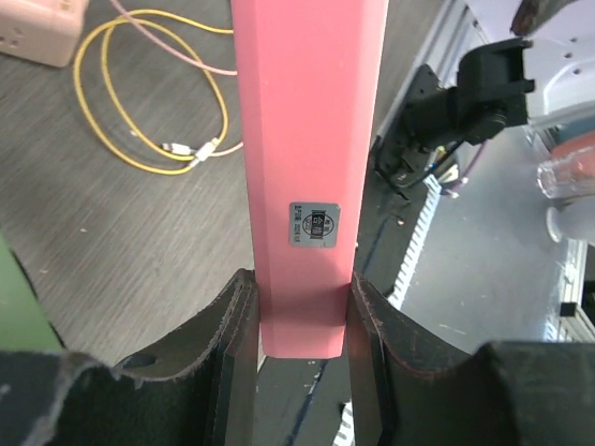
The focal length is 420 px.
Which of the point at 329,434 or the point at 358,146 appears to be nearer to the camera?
the point at 358,146

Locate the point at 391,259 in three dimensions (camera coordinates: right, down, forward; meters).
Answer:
(0.106, 0.041, 0.469)

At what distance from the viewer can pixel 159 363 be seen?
2.65 inches

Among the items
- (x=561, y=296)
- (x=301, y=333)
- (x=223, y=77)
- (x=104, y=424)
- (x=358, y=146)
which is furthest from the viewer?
(x=561, y=296)

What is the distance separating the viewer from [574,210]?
0.71m

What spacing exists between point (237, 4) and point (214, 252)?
0.897ft

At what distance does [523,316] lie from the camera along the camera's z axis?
25.29 inches

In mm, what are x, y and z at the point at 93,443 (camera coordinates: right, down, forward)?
(-19, 20, 39)

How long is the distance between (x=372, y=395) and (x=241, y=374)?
3.2cm

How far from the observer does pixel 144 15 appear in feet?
1.09

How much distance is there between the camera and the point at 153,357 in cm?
7.3

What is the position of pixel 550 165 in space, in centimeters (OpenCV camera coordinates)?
(46.1, -10.5, 74.7)

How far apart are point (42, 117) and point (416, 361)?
0.29m

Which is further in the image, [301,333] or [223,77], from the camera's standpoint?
[223,77]

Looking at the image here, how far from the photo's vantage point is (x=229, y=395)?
84mm

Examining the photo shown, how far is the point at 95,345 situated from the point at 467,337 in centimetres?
44.7

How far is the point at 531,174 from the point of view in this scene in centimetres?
73.9

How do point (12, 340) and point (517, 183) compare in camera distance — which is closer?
point (12, 340)

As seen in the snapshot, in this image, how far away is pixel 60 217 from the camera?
0.28 meters

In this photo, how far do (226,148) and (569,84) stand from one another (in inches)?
12.40

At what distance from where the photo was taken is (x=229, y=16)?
38.2 cm

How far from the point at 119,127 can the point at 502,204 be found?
1.871 feet

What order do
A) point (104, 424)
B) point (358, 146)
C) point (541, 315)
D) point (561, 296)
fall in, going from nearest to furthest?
1. point (104, 424)
2. point (358, 146)
3. point (541, 315)
4. point (561, 296)
